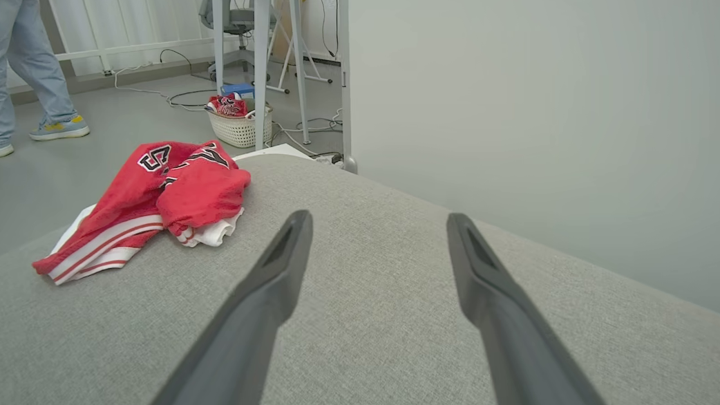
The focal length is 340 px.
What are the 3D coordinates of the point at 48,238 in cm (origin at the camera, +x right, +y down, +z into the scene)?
(-39.4, 4.6, 42.5)

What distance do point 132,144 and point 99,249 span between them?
1555mm

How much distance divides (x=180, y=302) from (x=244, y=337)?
0.30 m

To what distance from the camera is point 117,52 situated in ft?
8.37

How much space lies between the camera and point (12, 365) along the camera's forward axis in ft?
0.93

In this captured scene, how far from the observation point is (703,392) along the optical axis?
0.783 ft

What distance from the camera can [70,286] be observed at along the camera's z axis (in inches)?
13.72

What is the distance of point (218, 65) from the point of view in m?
1.81

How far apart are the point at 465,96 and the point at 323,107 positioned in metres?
1.65

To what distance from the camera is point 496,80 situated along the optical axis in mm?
564

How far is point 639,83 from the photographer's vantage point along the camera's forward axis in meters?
0.44

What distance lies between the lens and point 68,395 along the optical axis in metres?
0.26

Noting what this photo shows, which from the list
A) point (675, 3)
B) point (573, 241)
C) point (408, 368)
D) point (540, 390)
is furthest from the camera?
point (573, 241)

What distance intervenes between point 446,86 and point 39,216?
1.37m

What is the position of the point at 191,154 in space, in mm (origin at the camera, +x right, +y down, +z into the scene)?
(-242, -69, 486)

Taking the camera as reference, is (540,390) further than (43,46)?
No

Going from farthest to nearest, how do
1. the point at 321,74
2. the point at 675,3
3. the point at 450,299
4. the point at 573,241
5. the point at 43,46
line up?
the point at 321,74 > the point at 43,46 > the point at 573,241 > the point at 675,3 > the point at 450,299

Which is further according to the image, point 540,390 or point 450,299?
point 450,299

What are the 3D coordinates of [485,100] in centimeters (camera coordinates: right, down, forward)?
(22.3, -18.2, 59.1)

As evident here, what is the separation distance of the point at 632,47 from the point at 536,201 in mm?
276

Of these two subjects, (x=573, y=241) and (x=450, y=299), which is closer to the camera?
(x=450, y=299)

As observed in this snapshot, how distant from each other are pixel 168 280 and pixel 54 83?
1820mm

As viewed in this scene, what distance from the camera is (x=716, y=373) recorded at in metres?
0.25
